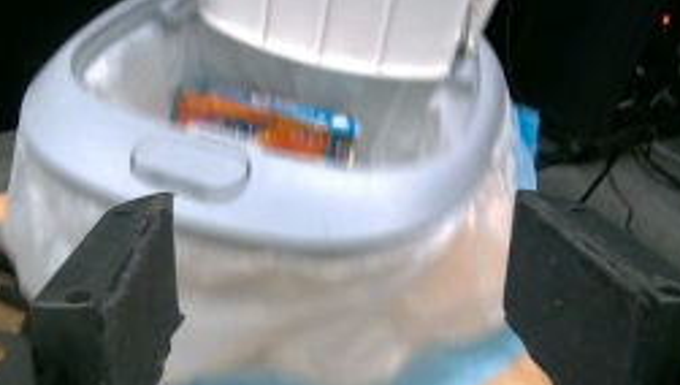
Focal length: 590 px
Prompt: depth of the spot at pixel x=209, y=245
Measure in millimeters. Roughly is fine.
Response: 185 millimetres

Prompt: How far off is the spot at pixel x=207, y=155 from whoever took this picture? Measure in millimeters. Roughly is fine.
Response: 194 millimetres

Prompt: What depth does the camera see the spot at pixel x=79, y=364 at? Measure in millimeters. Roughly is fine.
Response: 66 millimetres

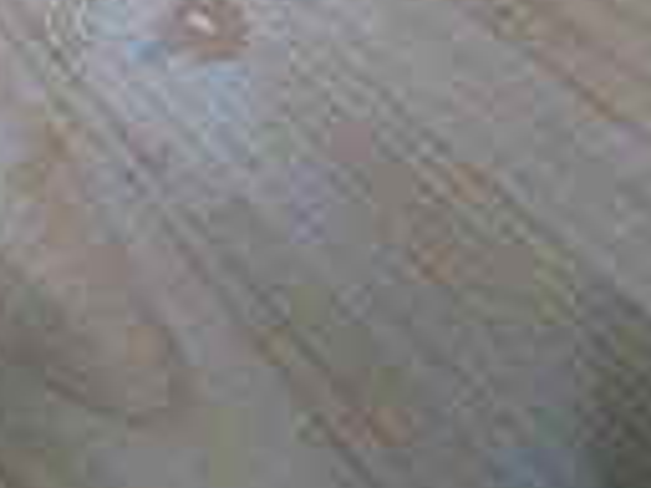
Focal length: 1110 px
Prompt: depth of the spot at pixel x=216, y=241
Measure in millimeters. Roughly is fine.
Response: 111 millimetres

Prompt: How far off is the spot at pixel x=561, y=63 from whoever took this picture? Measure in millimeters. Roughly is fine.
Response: 124 millimetres

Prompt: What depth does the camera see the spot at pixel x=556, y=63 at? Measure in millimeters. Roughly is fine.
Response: 124 millimetres

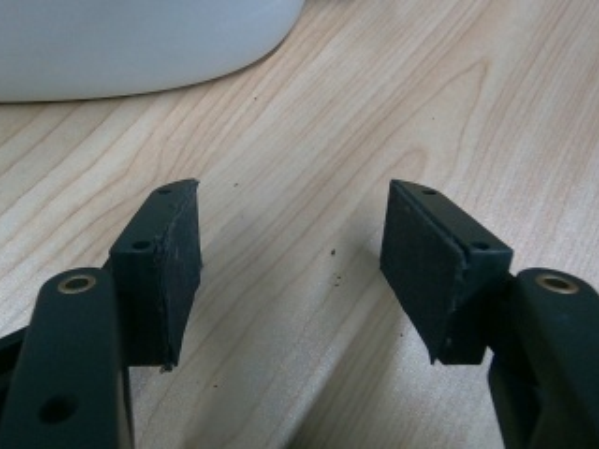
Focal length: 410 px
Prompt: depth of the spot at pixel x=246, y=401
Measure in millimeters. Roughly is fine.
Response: 91 millimetres

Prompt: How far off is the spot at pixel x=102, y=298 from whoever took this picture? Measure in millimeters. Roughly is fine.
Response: 62 millimetres

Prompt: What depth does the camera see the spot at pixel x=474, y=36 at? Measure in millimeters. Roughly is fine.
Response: 154 millimetres

